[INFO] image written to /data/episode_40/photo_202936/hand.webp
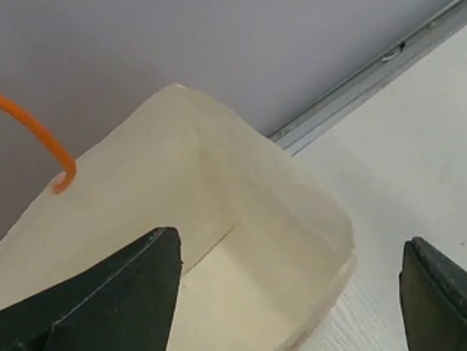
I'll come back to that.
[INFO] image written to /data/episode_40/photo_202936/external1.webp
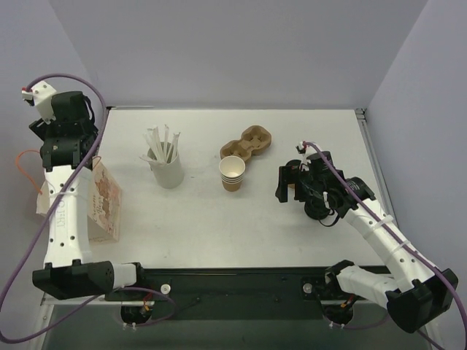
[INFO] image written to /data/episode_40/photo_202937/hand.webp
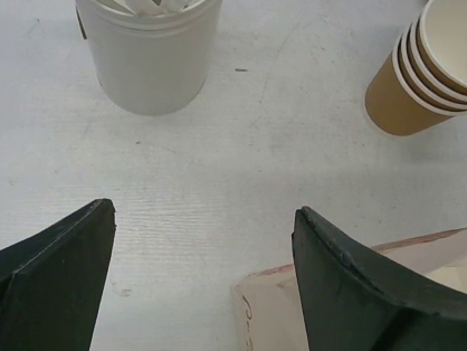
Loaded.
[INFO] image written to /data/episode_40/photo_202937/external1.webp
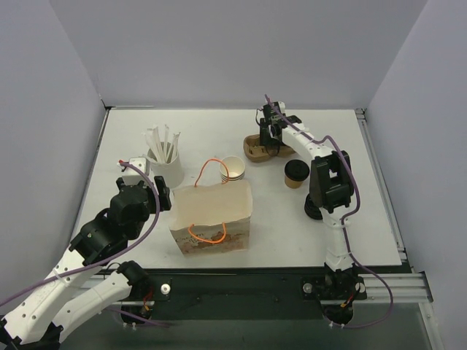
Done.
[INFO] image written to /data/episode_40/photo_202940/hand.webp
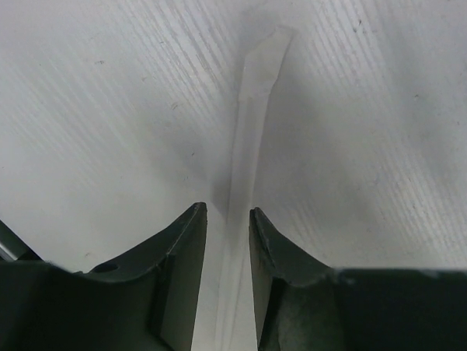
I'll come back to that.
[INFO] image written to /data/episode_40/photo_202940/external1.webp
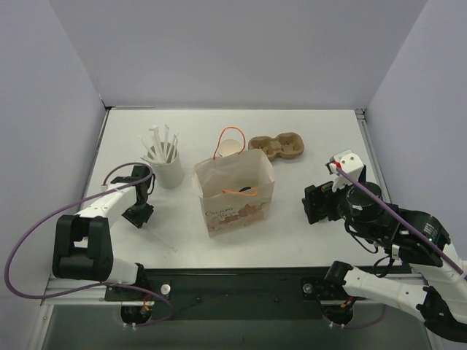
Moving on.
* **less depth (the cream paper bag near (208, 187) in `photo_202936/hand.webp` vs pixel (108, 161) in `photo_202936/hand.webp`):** Pixel (108, 161) in `photo_202936/hand.webp`
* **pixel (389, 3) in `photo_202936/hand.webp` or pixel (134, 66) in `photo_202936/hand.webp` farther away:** Pixel (389, 3) in `photo_202936/hand.webp`
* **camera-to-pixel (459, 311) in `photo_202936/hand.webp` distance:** 0.089 metres
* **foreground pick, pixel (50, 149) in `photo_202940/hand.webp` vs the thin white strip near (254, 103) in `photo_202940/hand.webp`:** The thin white strip near (254, 103) in `photo_202940/hand.webp`
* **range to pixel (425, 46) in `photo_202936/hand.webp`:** 0.562 metres
